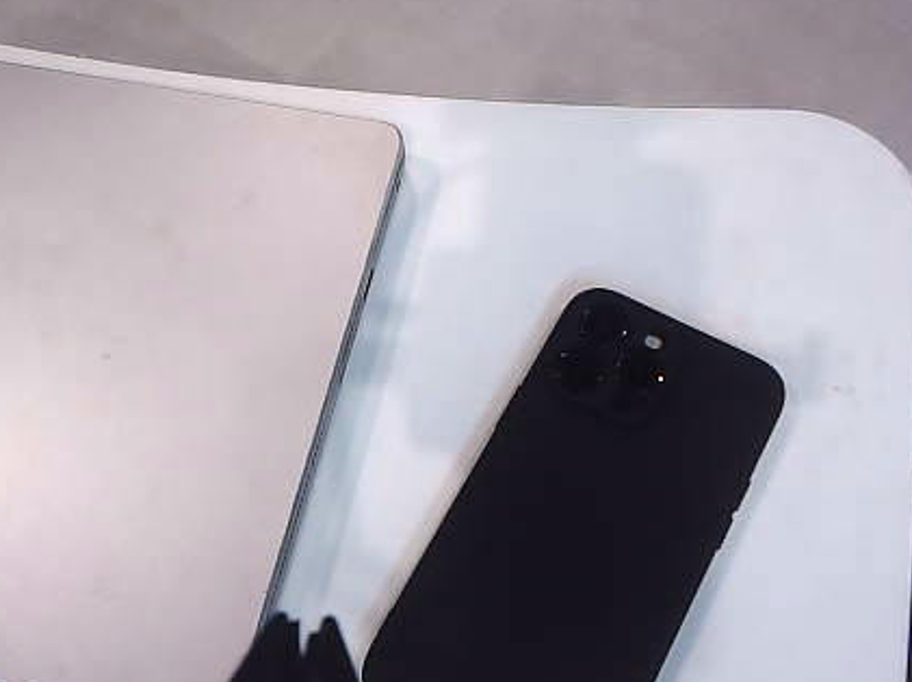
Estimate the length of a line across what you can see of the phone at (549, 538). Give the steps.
Real span ≈ 8.1 cm
Edge pixels: (457, 494), (689, 605)
Apparent span = √((689 - 457)² + (605 - 494)²) = 257 px
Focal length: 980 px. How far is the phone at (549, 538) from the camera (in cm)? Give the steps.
Distance from the camera = focal length · real span / apparent span = 980 · 8.1 / 257 = 30.9 cm
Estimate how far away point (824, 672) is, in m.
0.305
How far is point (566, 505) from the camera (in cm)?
32.7
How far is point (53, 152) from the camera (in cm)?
39.9
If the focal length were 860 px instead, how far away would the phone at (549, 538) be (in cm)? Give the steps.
Distance from the camera = focal length · real span / apparent span = 860 · 8.1 / 257 = 27.1 cm
